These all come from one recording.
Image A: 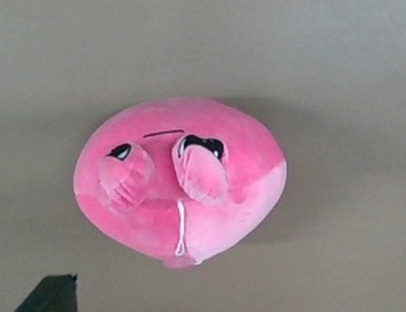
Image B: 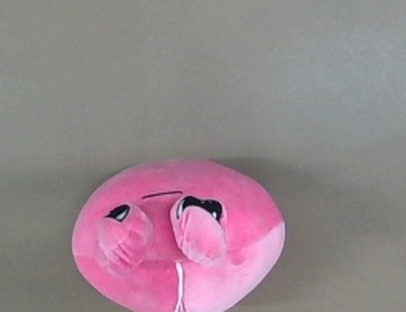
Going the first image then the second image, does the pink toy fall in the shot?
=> yes
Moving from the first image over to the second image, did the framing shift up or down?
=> up
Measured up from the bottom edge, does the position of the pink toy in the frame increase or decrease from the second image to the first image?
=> increase
